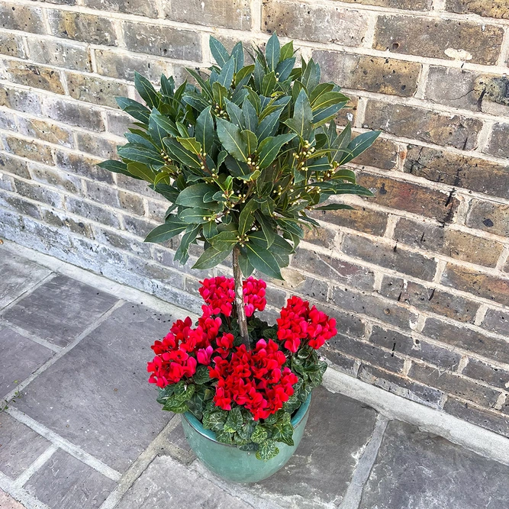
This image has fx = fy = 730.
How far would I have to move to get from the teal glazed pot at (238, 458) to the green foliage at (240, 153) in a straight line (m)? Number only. 0.70
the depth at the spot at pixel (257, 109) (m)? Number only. 1.28
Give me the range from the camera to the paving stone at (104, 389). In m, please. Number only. 1.95
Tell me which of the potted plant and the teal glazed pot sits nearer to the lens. potted plant
